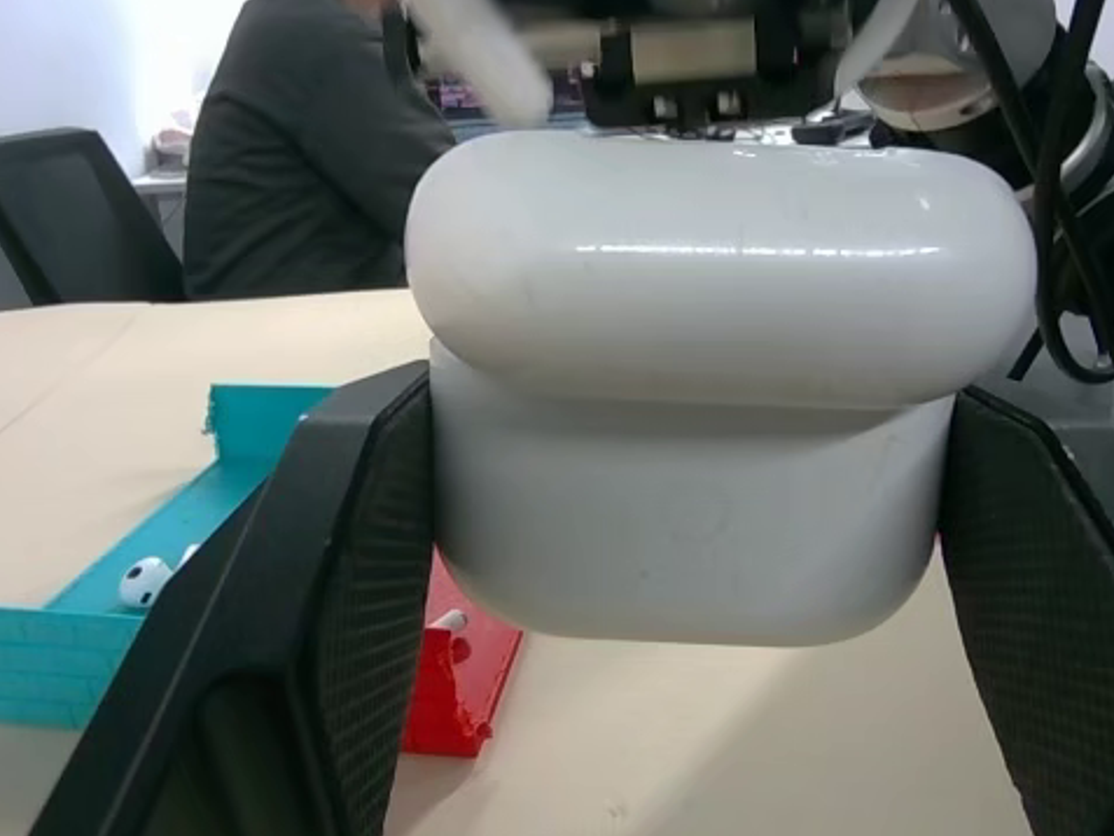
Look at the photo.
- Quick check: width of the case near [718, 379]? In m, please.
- 0.049 m
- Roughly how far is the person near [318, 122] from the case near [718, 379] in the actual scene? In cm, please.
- 93.0 cm
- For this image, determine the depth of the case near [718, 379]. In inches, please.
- 3.0 in
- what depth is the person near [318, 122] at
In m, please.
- 0.925 m
